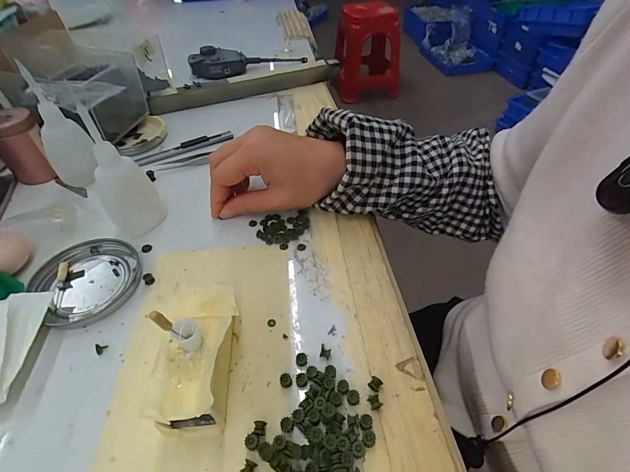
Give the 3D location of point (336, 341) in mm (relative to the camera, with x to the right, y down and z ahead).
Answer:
(14, 72, 229)

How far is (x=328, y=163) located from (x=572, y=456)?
0.24 m

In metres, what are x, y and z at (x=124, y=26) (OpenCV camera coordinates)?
(-0.463, -0.510, 0.813)

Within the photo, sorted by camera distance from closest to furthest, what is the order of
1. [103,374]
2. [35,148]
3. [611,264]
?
[611,264], [103,374], [35,148]

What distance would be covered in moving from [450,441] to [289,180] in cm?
20.7

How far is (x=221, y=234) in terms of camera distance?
302mm

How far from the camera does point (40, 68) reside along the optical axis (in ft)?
1.66

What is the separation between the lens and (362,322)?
0.783 ft

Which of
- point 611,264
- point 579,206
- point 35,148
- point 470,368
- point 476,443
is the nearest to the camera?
point 611,264

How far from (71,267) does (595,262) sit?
35.7 centimetres

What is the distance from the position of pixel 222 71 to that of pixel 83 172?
0.28 metres

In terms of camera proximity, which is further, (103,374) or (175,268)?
(175,268)

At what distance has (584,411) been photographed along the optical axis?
0.16 metres

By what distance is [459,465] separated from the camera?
7.13 inches

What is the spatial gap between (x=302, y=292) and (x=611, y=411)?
0.18 meters

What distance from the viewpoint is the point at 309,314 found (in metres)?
0.24

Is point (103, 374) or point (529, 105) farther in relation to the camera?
point (529, 105)

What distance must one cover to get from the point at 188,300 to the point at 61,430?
0.329 feet

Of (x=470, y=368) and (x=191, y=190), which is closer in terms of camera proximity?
(x=470, y=368)

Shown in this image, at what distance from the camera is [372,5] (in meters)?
2.02

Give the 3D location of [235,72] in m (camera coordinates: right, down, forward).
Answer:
(-0.128, -0.261, 0.533)

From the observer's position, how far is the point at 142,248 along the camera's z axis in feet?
0.94

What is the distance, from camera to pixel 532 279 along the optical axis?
7.97 inches
